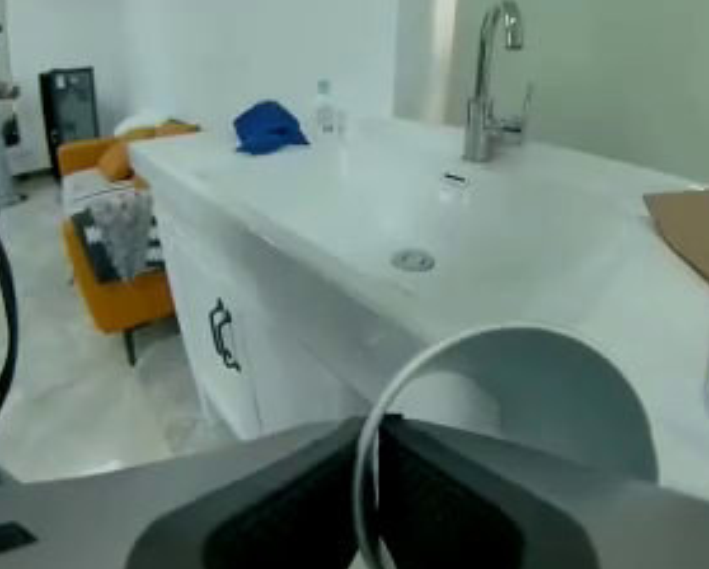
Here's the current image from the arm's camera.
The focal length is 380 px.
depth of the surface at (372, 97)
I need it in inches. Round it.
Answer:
Its depth is about 33 in.
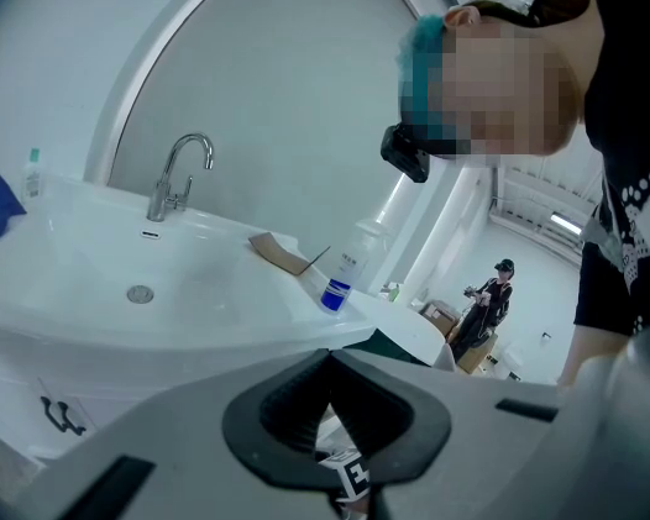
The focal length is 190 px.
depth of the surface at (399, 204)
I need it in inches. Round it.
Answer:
Its depth is about 54 in.
